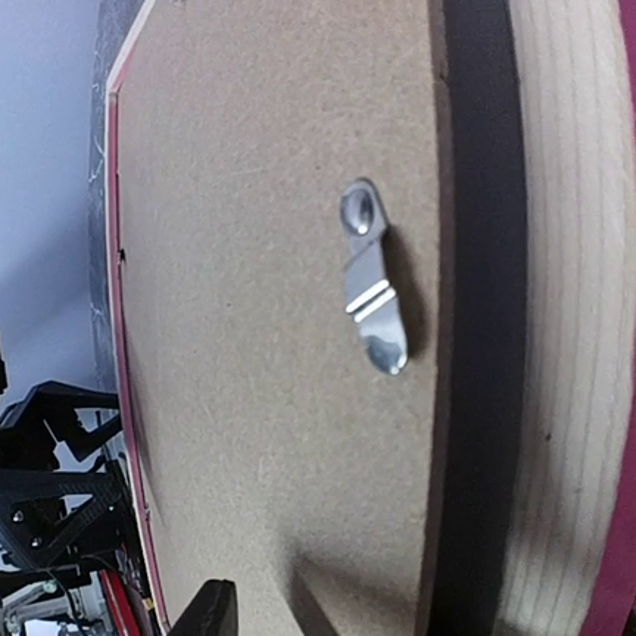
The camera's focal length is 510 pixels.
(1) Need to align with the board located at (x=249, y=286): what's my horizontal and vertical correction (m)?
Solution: 0.015 m to the left, 0.048 m up.
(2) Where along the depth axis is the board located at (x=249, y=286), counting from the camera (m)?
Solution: Around 0.122 m.
